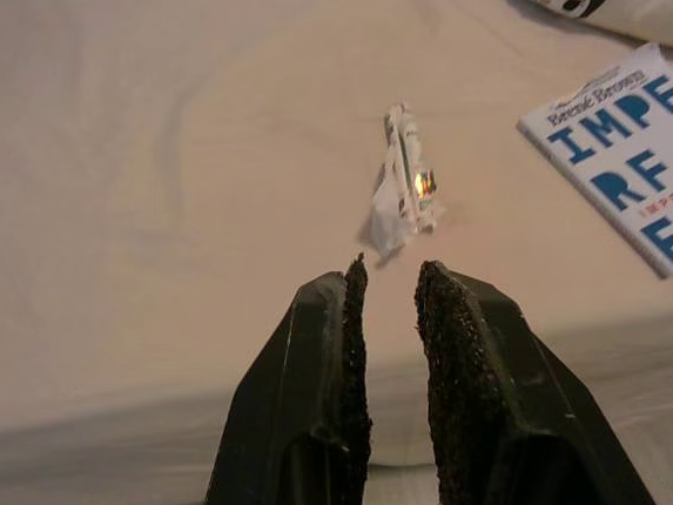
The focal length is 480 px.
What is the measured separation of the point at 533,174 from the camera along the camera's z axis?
427 millimetres

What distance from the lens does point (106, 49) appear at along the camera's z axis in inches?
22.45

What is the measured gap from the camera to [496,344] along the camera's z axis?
69mm

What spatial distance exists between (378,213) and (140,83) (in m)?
0.33

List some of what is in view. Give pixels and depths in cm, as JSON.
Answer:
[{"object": "crumpled wrapper", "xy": [402, 181], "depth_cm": 41.1}]

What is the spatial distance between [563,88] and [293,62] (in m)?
0.29

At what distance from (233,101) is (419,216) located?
0.25m

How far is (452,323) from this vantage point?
0.08 m

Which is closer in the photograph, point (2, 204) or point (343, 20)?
point (2, 204)

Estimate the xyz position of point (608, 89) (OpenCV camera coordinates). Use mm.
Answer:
(266, -159, 453)

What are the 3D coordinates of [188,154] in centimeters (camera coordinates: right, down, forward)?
(-14.7, -9.8, 46.8)

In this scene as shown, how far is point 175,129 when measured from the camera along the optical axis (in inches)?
19.21

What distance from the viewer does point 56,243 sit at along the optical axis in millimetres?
426

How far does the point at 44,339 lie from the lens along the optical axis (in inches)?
15.04

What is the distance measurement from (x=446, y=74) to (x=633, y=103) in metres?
0.18

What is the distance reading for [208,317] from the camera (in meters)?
0.38

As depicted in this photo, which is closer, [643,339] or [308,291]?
[308,291]

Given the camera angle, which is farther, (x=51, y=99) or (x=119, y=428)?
(x=51, y=99)
